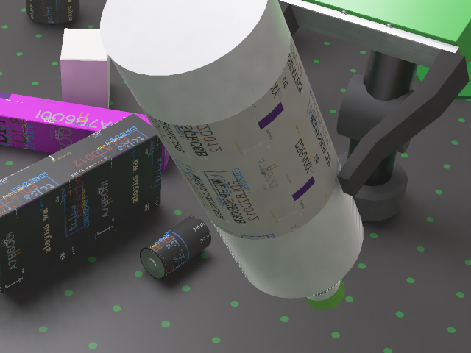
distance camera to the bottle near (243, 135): 504 mm.
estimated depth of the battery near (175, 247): 886 mm.
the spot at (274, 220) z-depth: 568 mm.
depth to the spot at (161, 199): 982 mm.
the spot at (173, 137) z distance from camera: 513 mm.
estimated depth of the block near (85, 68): 1047 mm.
